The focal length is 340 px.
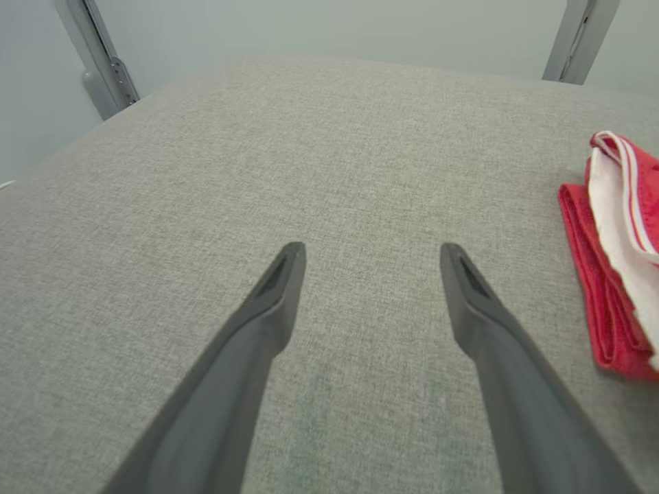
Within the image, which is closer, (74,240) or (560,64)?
(74,240)

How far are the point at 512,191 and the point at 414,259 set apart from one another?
0.086 meters

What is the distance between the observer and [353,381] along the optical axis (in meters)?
0.143

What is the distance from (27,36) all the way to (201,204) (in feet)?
2.285

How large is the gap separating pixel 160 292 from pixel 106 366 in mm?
40

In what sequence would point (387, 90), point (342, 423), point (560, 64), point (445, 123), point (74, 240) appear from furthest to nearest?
point (560, 64)
point (387, 90)
point (445, 123)
point (74, 240)
point (342, 423)

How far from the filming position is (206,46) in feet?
2.446

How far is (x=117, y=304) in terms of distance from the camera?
0.177 m

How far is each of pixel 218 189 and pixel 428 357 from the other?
6.54 inches

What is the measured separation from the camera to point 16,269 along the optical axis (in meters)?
0.200

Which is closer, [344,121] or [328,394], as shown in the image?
[328,394]

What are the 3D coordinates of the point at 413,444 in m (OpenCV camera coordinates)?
(0.033, 0.076, 0.127)

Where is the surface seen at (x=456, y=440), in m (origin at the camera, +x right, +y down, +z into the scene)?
(0.049, 0.075, 0.126)

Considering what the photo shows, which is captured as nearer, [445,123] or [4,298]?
[4,298]

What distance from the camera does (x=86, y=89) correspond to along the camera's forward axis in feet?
2.395

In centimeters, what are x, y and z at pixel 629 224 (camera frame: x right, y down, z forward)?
(14.2, -1.0, 14.2)

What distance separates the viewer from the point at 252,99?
318 mm

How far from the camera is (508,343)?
70mm

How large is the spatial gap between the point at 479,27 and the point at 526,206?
54.1 centimetres

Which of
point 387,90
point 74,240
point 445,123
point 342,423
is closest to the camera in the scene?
point 342,423

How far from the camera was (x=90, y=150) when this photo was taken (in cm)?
28.4

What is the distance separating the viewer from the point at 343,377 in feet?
0.476
